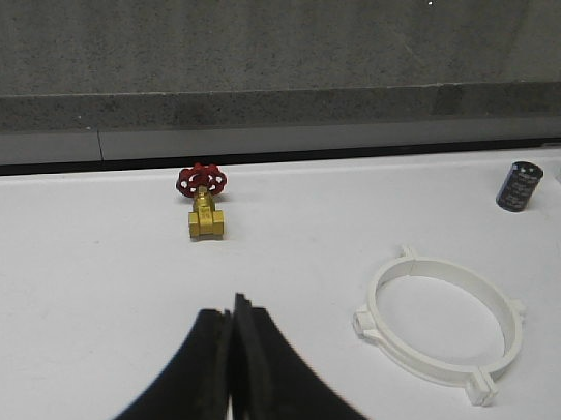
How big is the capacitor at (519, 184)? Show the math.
Real span ≈ 5.1 cm
Edge pixels: (507, 209), (530, 164)
Span in pixels = √((530 − 507)² + (209 − 164)²) = 51 px
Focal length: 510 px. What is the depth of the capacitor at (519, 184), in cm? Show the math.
Distance from the camera = focal length × real span / span in pixels = 510 × 5.1 / 51 = 51.0 cm
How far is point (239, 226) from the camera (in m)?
0.515
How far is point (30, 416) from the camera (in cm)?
36.0
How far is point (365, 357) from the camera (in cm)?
40.3
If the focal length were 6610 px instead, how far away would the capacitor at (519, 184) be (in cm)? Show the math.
Distance from the camera = focal length × real span / span in pixels = 6610 × 5.1 / 51 = 661.0 cm
